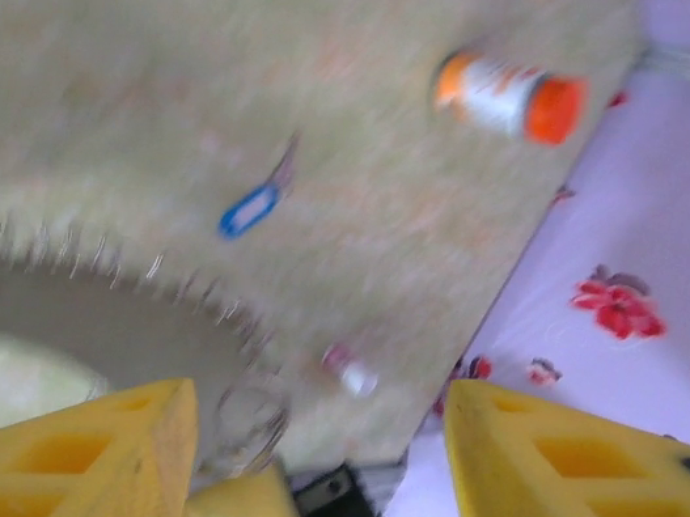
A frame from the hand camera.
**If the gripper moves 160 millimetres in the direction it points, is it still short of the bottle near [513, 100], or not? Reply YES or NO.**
YES

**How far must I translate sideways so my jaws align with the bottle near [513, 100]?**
right 145 millimetres

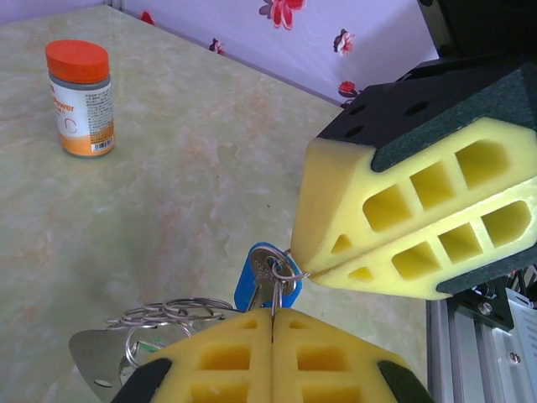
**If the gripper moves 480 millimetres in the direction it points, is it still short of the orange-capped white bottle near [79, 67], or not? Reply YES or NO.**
NO

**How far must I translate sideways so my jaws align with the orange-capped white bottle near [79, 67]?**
left 175 millimetres

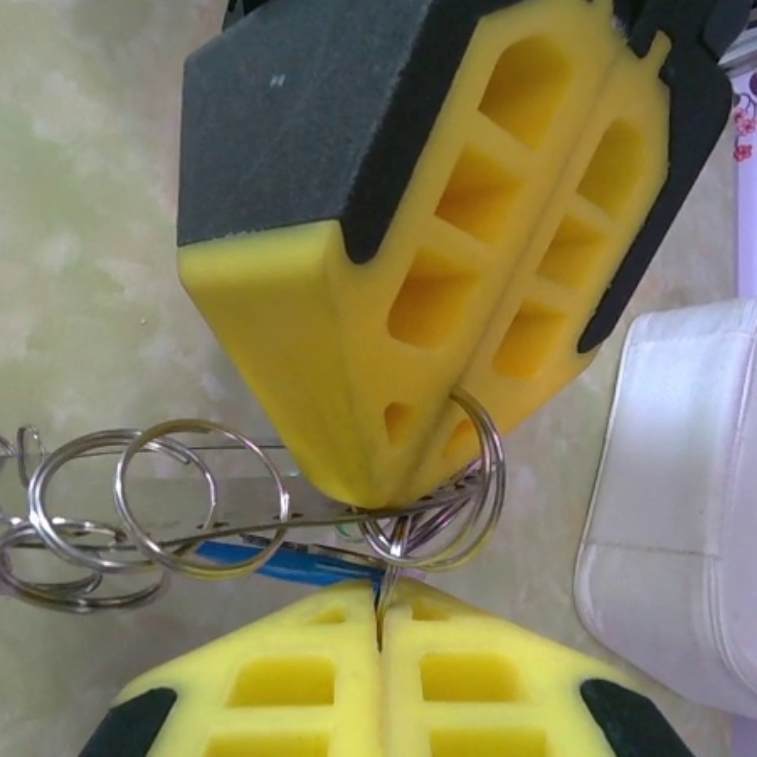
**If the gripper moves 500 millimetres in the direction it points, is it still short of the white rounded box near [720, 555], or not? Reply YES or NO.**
NO

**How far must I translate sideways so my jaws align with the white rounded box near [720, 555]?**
right 199 millimetres

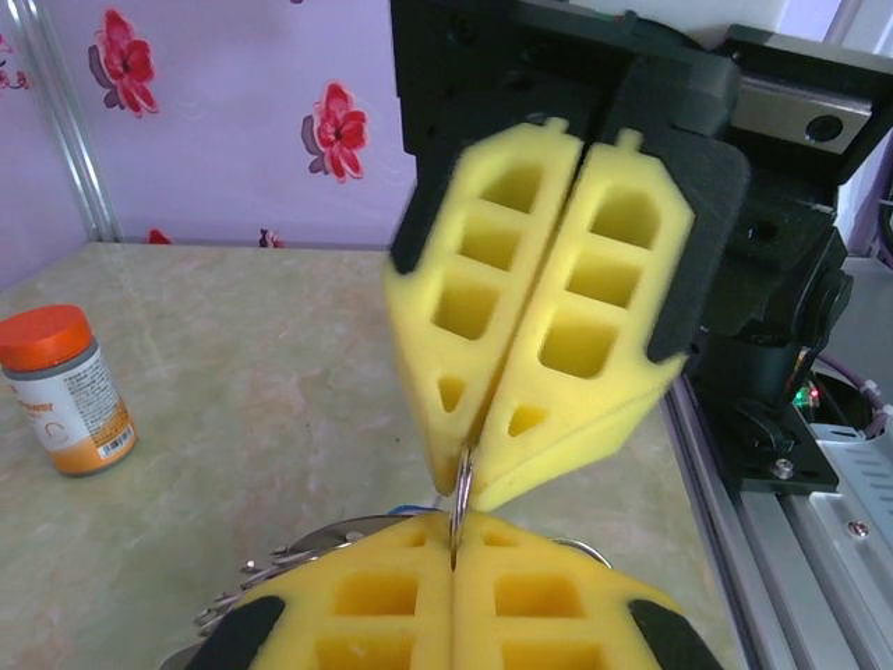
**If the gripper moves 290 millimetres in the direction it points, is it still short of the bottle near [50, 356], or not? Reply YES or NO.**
NO

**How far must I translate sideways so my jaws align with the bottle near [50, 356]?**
left 245 millimetres

